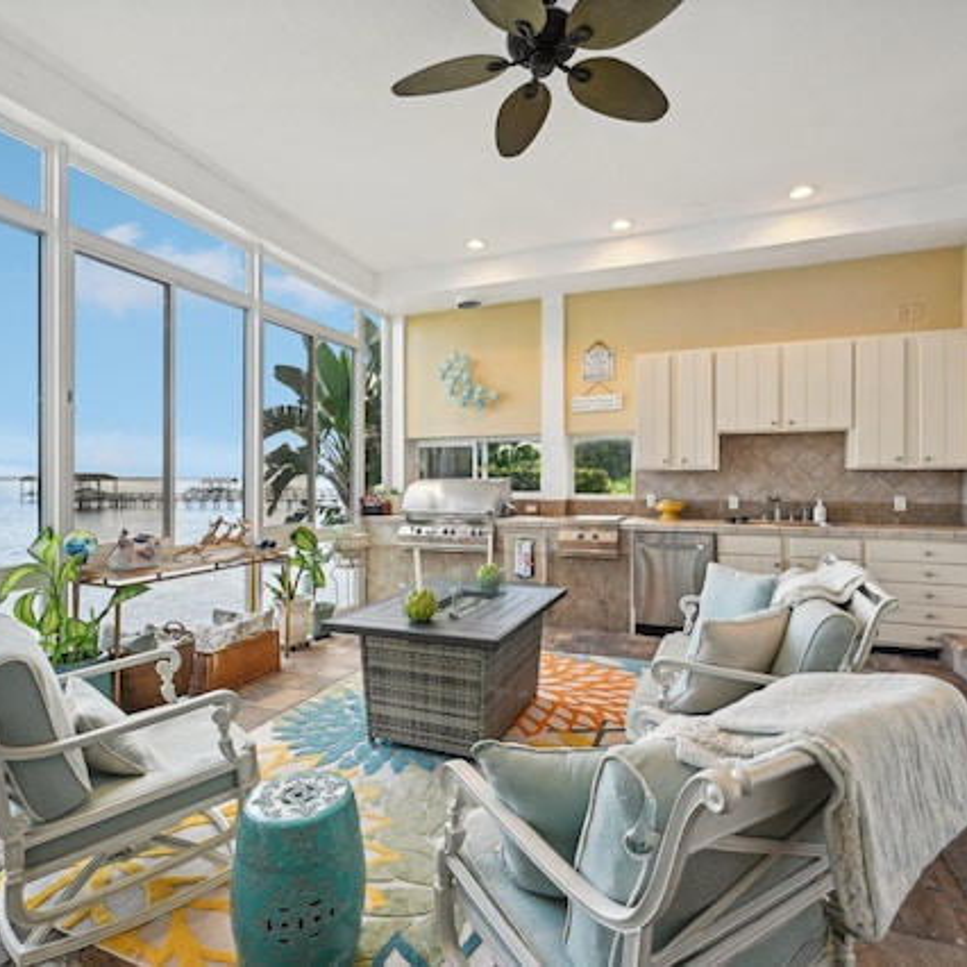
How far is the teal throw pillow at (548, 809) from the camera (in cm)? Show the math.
Edges: (540, 746), (540, 896)
Physical size ≈ 28.3 cm
Size in pixels = 896 - 746 = 150 px
Focal length ≈ 600 px
Distance from the camera = focal length × physical size / size in pixels = 600 × 28.3 / 150 = 113.2 cm
